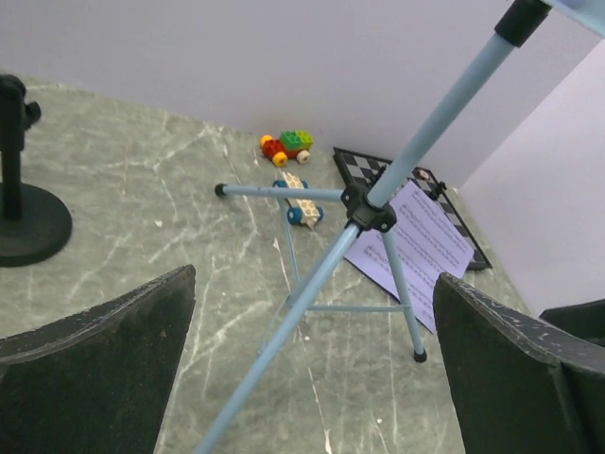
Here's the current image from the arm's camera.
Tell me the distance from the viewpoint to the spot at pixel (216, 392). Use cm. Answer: approximately 45.9 cm
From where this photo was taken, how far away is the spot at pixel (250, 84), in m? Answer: approximately 0.756 m
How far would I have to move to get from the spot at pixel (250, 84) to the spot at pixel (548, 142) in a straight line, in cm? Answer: approximately 69.7 cm
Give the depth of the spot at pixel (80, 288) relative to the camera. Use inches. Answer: approximately 18.6 in
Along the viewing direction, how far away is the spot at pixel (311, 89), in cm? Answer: approximately 79.3 cm
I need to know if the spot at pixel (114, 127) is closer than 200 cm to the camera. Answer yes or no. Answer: yes
